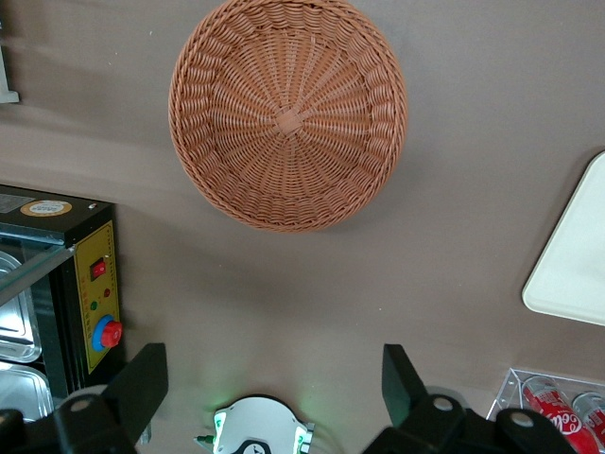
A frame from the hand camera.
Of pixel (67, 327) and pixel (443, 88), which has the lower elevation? Pixel (443, 88).
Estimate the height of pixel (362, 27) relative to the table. 5.2 cm.
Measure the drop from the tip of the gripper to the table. 39.1 cm.
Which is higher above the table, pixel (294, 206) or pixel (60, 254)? Pixel (60, 254).
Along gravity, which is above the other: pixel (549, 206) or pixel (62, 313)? Pixel (62, 313).
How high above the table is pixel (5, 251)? 12.4 cm.
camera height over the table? 51.8 cm.
